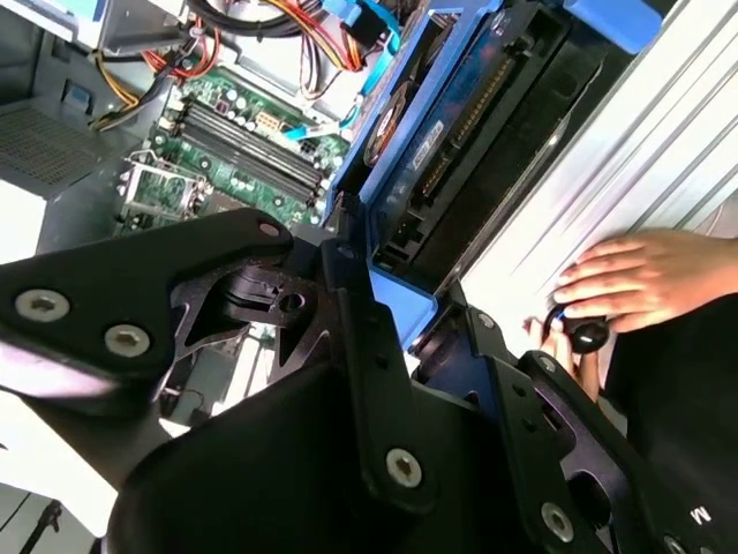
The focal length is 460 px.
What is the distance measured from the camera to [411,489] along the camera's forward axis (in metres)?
0.062

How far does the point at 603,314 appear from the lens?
47.4 cm

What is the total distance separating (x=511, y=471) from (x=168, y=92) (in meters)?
0.422

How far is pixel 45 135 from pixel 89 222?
7.4 centimetres

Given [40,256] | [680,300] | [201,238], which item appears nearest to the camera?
[40,256]

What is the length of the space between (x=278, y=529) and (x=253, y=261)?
5.6 cm

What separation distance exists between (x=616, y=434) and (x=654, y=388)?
0.700m

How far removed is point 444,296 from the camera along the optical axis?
138 mm

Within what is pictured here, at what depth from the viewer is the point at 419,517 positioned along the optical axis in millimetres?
61

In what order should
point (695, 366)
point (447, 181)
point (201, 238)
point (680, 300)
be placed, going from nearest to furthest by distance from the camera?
1. point (201, 238)
2. point (447, 181)
3. point (680, 300)
4. point (695, 366)

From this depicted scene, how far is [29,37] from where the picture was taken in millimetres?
369

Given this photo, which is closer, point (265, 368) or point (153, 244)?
point (153, 244)

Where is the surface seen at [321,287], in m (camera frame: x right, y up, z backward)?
(-0.011, -0.003, -0.105)

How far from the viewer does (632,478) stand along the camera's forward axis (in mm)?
92

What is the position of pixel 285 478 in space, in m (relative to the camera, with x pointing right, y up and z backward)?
(-0.011, -0.028, -0.063)

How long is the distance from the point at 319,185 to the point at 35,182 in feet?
0.724

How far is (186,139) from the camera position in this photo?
41.0cm

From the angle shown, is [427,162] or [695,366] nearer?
[427,162]

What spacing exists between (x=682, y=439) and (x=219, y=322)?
743 mm

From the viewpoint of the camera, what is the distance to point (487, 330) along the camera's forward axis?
0.120 meters

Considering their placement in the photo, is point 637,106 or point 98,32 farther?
point 637,106

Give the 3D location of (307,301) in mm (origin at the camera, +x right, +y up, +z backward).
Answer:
(-15, -6, -111)

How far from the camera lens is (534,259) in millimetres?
502
